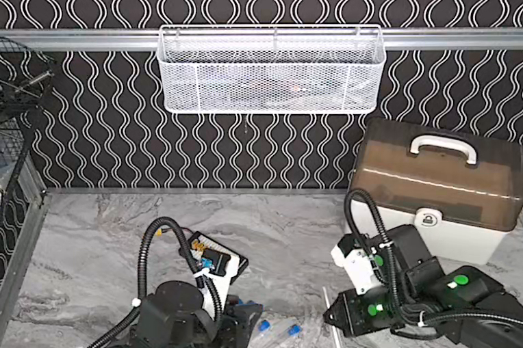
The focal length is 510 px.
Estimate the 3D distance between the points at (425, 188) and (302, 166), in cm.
34.6
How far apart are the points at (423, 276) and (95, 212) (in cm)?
81.7
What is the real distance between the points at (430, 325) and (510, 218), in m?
0.527
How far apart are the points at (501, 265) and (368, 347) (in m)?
0.372
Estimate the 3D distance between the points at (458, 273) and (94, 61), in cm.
80.9
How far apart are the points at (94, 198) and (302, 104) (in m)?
0.574
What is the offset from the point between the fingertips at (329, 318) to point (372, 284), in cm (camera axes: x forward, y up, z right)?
-8.7, 6.2, 4.9
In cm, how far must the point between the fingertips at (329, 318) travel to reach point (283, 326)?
19.0
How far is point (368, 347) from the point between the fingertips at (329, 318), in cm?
19.7
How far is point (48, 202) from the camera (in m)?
1.239
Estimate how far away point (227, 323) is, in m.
0.670
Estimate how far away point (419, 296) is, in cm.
59.8
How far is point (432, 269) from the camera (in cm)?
63.8
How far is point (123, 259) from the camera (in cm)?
110.7
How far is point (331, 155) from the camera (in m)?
1.199
